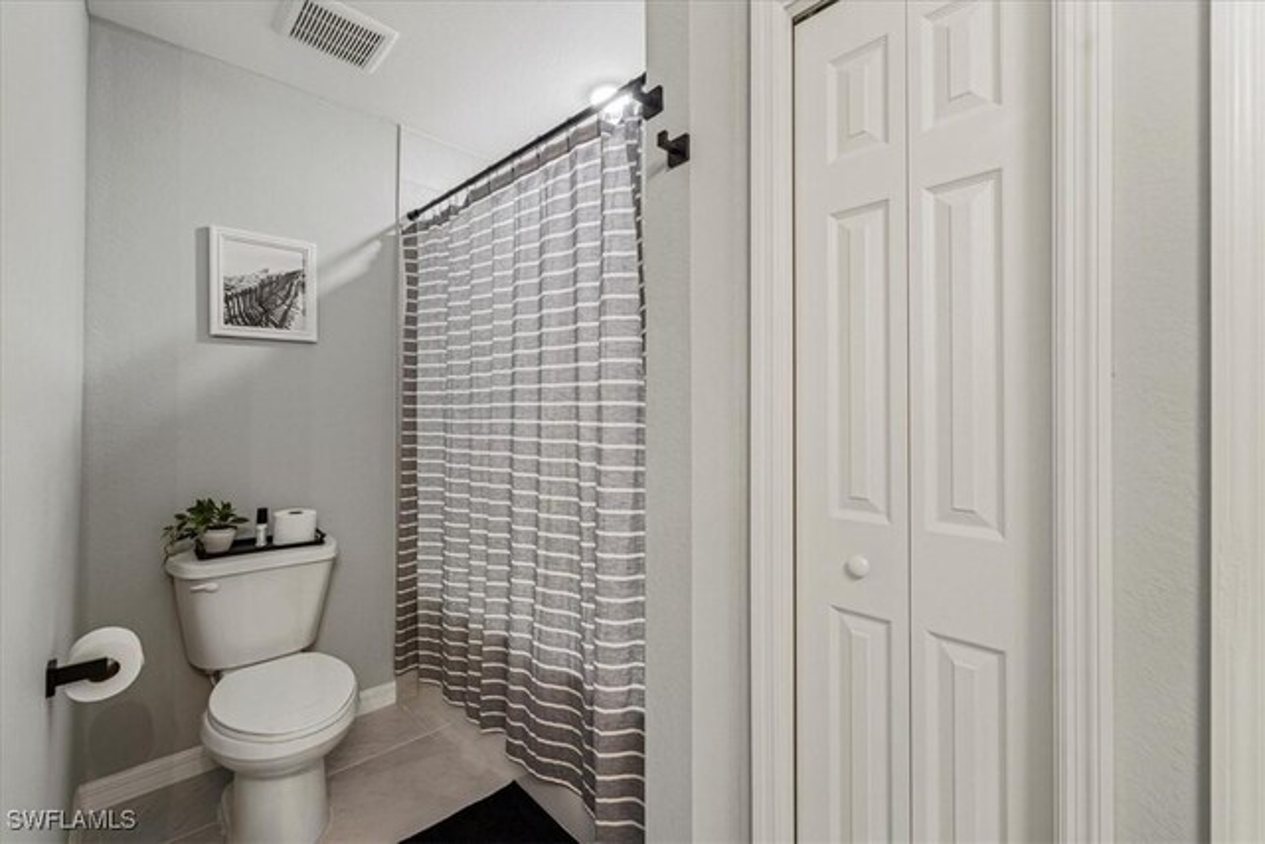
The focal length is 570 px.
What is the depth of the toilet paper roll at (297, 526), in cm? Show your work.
Edges: (271, 526), (317, 526)
Physical size ≈ 16.0 cm
Apparent size = 317 - 271 = 46 px
Depth = focal length · physical size / apparent size = 570 · 16.0 / 46 = 198.3 cm
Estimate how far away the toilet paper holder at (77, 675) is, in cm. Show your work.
Edges: (45, 674), (118, 670)
Physical size ≈ 11.4 cm
Apparent size = √((118 - 45)² + (674 - 670)²) = 73 px
Depth = focal length · physical size / apparent size = 570 · 11.4 / 73 = 89.0 cm
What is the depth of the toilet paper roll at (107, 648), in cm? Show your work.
Edges: (66, 663), (144, 663)
Physical size ≈ 13.3 cm
Apparent size = 144 - 66 = 78 px
Depth = focal length · physical size / apparent size = 570 · 13.3 / 78 = 97.2 cm
